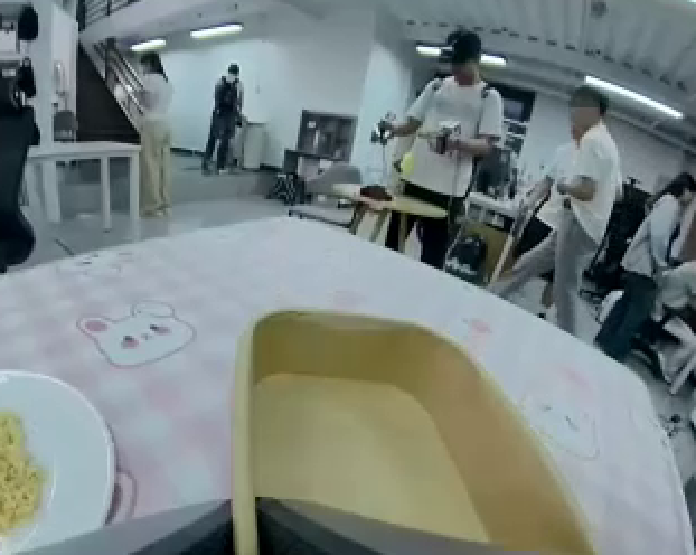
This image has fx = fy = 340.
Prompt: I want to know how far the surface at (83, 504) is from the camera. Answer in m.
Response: 0.10 m.

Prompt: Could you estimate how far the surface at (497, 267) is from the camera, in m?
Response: 3.36 m.

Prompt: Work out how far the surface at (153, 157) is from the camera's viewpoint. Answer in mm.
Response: 2904 mm.

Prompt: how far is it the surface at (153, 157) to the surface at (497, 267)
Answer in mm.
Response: 3483 mm.

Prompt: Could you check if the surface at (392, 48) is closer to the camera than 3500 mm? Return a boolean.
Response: False

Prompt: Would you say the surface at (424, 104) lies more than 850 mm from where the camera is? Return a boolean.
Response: True

